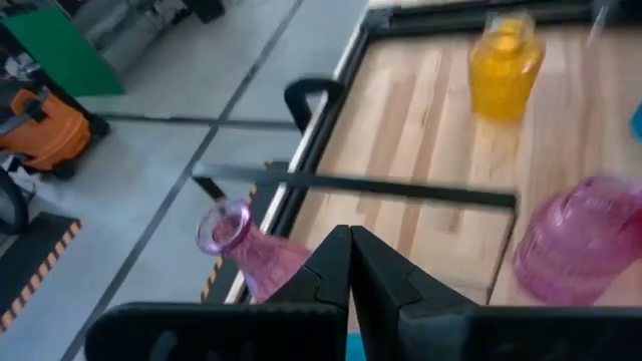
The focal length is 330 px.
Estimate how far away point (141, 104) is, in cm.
251.1
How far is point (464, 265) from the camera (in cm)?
30.7
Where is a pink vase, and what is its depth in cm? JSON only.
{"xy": [578, 249], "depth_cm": 20.8}
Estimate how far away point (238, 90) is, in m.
2.209
